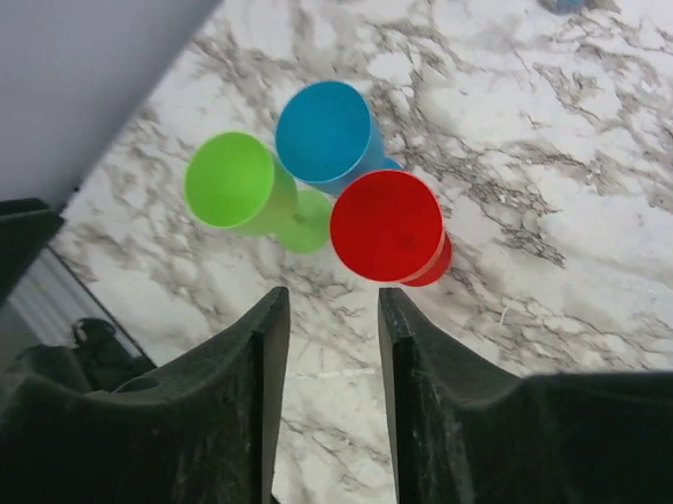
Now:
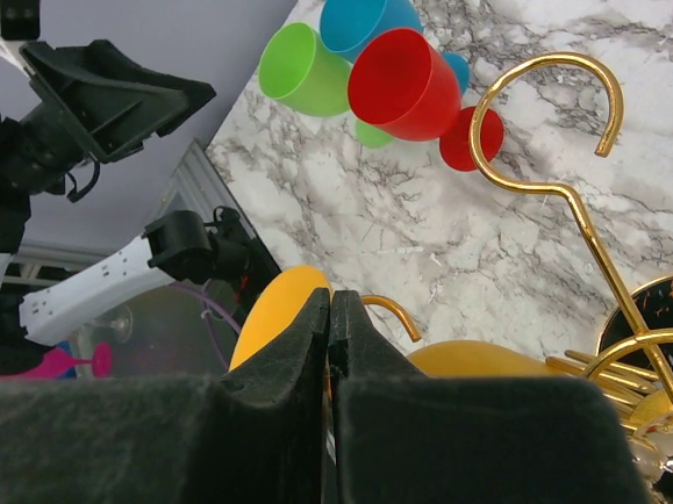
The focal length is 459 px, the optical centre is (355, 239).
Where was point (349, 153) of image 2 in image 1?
[268, 257]
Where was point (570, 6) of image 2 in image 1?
[503, 127]
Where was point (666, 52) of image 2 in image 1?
[594, 186]
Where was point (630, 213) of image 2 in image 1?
[582, 334]
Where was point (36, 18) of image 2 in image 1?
moved
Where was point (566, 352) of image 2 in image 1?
hidden
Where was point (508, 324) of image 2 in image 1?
hidden
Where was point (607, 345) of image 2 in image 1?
hidden
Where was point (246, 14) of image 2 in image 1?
[107, 72]
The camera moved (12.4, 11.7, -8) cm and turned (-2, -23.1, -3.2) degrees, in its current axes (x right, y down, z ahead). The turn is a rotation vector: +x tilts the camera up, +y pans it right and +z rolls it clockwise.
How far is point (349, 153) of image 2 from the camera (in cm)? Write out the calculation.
Match in image 1: (268, 257)
Lens distortion: small
Without the rotation = (268, 257) rotated by (2, 23.1, 3.2) degrees = (455, 241)
Disparity in x = 455 − 349 = 106 px
Pixels from centre = 455 − 355 = 100 px
Depth = (focal length × move right − pixels from centre × move ahead) ÷ disparity = (459 × 12.4 − 100 × (-8)) ÷ 106 = (5691.6 − (-800)) ÷ 106 = 6491.6 ÷ 106 = 61.2 cm
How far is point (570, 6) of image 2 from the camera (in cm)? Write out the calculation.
Match in image 1: (503, 127)
Lens distortion: small
Without the rotation = (503, 127) rotated by (2, 23.1, 3.2) degrees = (766, 94)
Disparity in x = 766 − 570 = 196 px
Pixels from centre = 766 − 355 = 411 px
Depth = (focal length × move right − pixels from centre × move ahead) ÷ disparity = (459 × 12.4 − 411 × (-8)) ÷ 196 = (5691.6 − (-3288)) ÷ 196 = 8979.6 ÷ 196 = 45.8 cm
